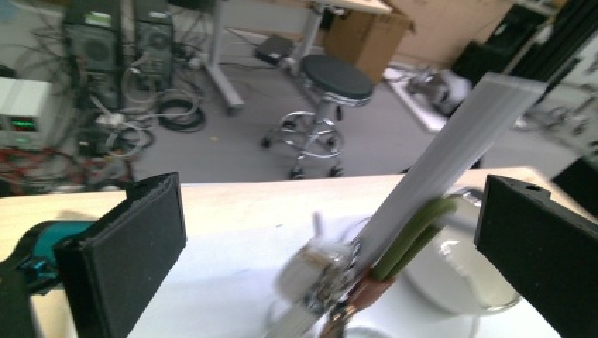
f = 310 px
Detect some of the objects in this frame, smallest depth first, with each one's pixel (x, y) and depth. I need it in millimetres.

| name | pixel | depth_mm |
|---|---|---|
| white power supply | [30, 111] | 971 |
| black speaker | [92, 30] | 1078 |
| black stool | [337, 83] | 1122 |
| black cable | [150, 138] | 1254 |
| black speaker | [154, 24] | 1279 |
| black cable | [45, 62] | 1409 |
| black cable | [193, 121] | 1411 |
| black cable | [181, 71] | 1670 |
| cardboard box | [367, 41] | 2070 |
| black speaker | [477, 59] | 2836 |
| black speaker | [519, 24] | 2943 |

